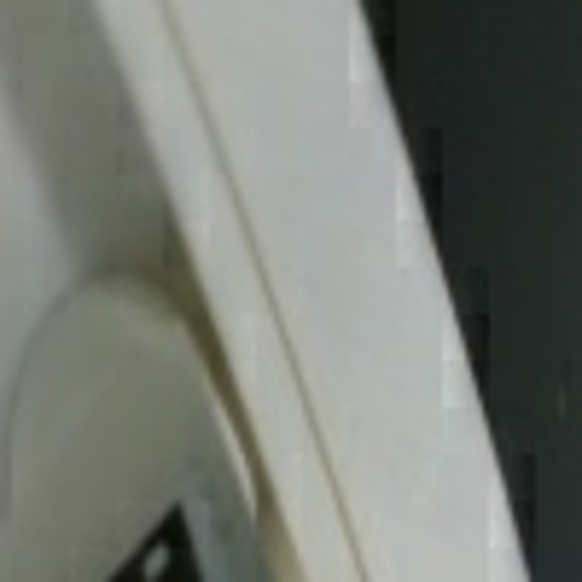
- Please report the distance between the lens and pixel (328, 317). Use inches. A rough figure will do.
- 5 in
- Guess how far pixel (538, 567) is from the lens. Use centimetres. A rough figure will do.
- 17 cm
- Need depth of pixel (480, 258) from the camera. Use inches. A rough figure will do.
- 6 in
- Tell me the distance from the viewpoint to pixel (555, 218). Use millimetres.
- 165 mm
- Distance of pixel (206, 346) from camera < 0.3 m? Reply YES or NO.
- YES
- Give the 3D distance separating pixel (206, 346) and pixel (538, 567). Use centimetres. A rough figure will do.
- 8 cm
